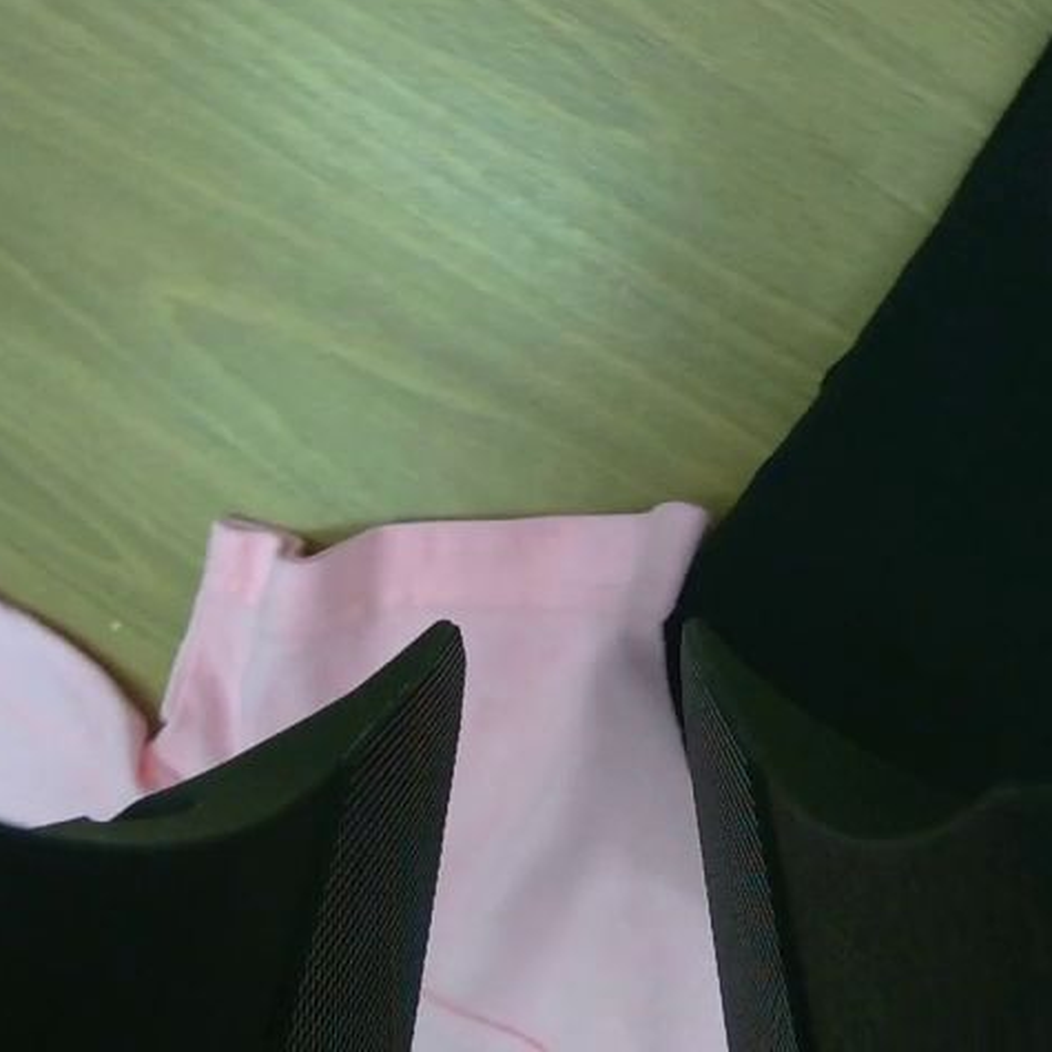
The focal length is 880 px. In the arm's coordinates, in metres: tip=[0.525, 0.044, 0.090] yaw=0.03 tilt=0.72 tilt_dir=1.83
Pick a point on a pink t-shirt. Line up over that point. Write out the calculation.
Pink t-shirt: pixel (568, 946)
Spot straight below the gripper: (628, 563)
Offset right in the picture ≈ -0.019 m
Offset up in the picture ≈ -0.108 m
Picture right, in the arm's axes = (cos(yaw), sin(yaw)) = (cos(0.03), sin(0.03)) = (1.000, 0.030)
Picture up, in the arm's axes = (-sin(yaw), cos(yaw)) = (-0.030, 1.000)
Move = offset right * picture right + offset up * picture up = -0.019 * (1.000, 0.030) + (-0.108) * (-0.030, 1.000) = (-0.016, -0.109) m
Target = tip + move = (0.525, 0.044) + (-0.016, -0.109) = (0.509, -0.065) m
Length of the move = sqrt((-0.016)^2 + (-0.109)^2) = 0.110 m
Lined up before the move (within 0.02 m)? 0.110 >= 0.02, so no
